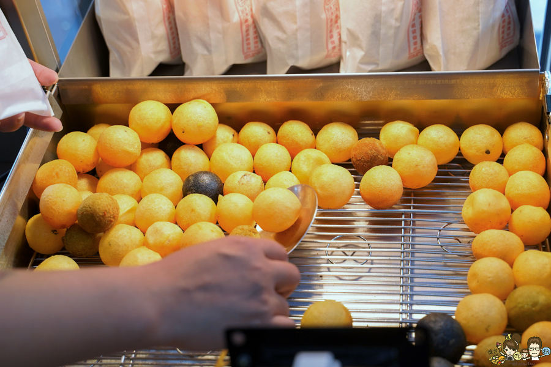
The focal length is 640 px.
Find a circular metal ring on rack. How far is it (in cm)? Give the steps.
Pixel: (343, 251)
Edges: (325, 252), (370, 245)
Size in pixels = sqrt((370 - 325)^2 + (252 - 245)^2) = 46 px
Real size ≈ 4.5 cm
Depth = focal length * real size / size in pixels = 640 * 4.5 / 46 = 62.6 cm
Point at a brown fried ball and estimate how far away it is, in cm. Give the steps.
Pixel: (98, 213)
Edges: (80, 226), (116, 200)
Size in pixels = sqrt((116 - 80)^2 + (226 - 200)^2) = 44 px
Real size ≈ 4.1 cm
Depth = focal length * real size / size in pixels = 640 * 4.1 / 44 = 59.6 cm
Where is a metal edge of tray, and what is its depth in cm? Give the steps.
Pixel: (304, 87)
Edges: (58, 87), (539, 84)
Size in pixels = sqrt((539 - 58)^2 + (87 - 84)^2) = 481 px
Real size ≈ 51.1 cm
Depth = focal length * real size / size in pixels = 640 * 51.1 / 481 = 68.0 cm
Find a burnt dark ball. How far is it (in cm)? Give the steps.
Pixel: (204, 185)
Edges: (183, 181), (223, 188)
Size in pixels = sqrt((223 - 183)^2 + (188 - 181)^2) = 41 px
Real size ≈ 4.1 cm
Depth = focal length * real size / size in pixels = 640 * 4.1 / 41 = 64.0 cm
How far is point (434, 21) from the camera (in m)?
0.695
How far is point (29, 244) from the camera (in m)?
0.638
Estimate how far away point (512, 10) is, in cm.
70.1
